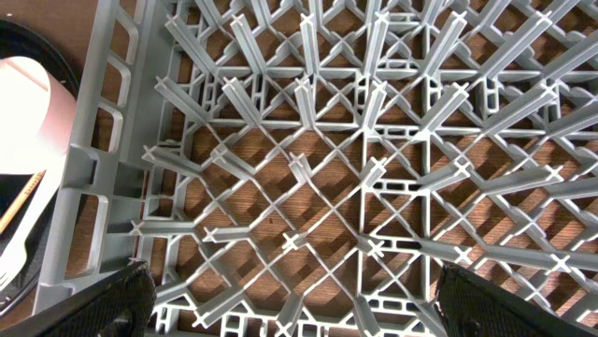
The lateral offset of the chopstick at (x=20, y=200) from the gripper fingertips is 293 mm to the left.
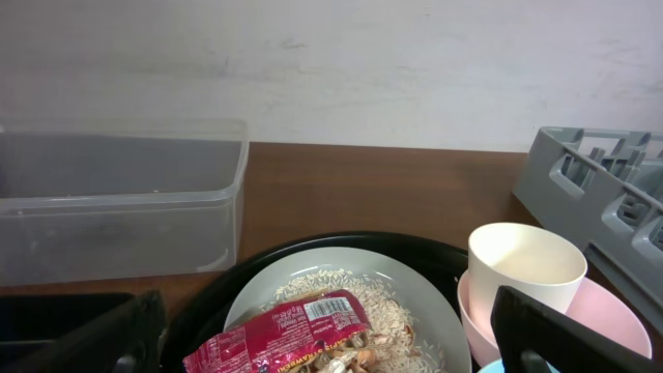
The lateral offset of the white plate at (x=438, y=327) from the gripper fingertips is 89 mm to the right.
